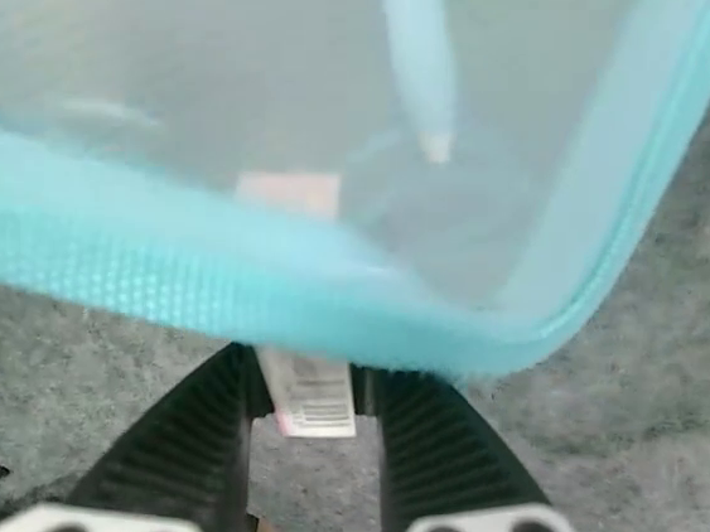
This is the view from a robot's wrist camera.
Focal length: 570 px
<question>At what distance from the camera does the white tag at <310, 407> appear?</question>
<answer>12.0 cm.</answer>
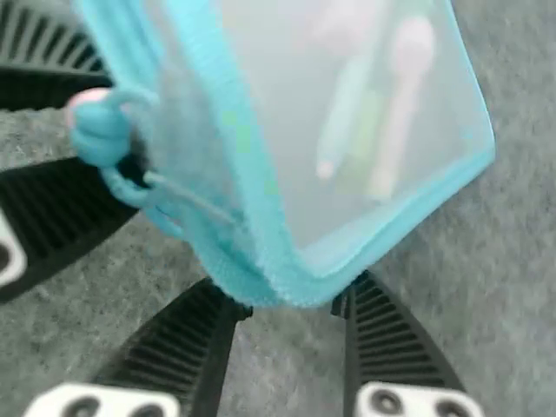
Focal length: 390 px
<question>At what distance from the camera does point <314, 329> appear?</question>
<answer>20.3 cm.</answer>
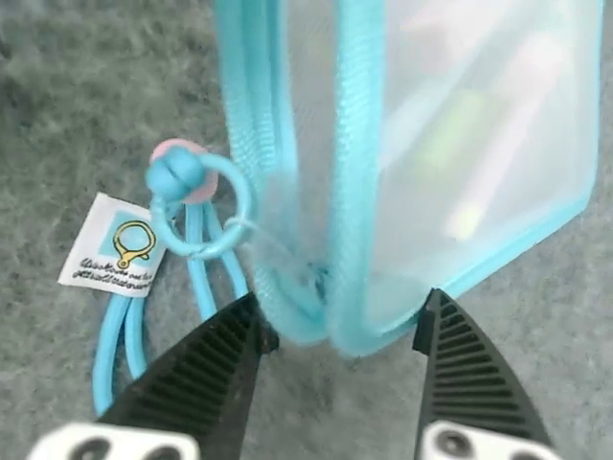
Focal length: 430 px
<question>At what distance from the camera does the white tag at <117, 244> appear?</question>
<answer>14.4 cm.</answer>
